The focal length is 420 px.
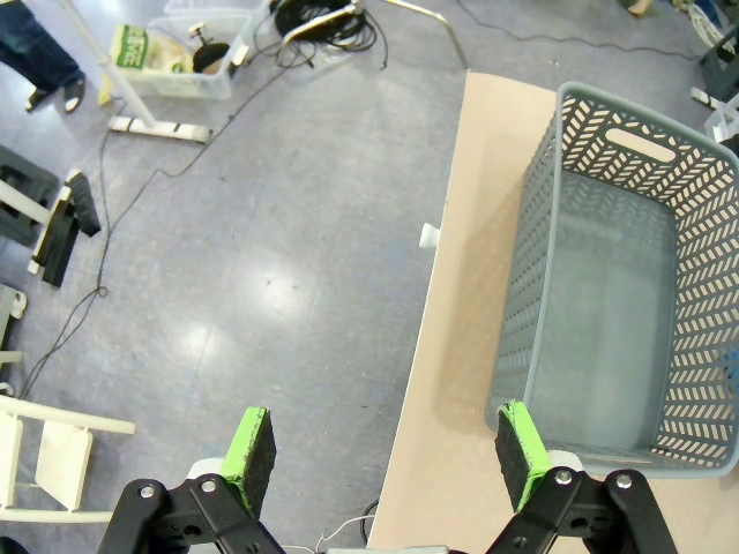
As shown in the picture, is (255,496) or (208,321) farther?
(208,321)

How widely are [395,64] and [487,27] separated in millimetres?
494

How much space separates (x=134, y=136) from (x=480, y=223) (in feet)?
5.26

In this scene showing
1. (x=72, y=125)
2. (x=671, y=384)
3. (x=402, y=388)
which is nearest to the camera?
(x=671, y=384)

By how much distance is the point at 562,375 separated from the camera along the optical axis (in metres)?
0.36

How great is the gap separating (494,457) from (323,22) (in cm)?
165.6

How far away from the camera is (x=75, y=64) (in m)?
1.48

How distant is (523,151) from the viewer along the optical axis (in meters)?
0.42

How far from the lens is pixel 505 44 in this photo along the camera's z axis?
1.53 meters

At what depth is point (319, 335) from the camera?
1.24m

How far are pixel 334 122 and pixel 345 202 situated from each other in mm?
325

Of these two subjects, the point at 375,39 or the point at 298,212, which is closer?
the point at 298,212

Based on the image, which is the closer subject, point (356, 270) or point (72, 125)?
point (356, 270)

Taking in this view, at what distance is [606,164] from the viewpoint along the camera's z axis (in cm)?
37.8

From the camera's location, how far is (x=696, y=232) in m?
0.35

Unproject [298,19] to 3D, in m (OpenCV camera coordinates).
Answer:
(-0.320, -1.117, 1.552)

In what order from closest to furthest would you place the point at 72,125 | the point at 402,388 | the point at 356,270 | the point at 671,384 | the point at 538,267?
1. the point at 538,267
2. the point at 671,384
3. the point at 402,388
4. the point at 356,270
5. the point at 72,125

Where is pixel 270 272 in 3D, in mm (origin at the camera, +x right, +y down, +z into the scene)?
(-320, -15, 1292)

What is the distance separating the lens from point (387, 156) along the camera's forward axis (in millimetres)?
1384

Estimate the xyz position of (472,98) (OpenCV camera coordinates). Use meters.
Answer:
(0.115, -0.205, 0.442)

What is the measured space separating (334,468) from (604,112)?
3.708ft

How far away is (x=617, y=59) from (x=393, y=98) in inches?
44.26

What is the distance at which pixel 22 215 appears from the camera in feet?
4.25
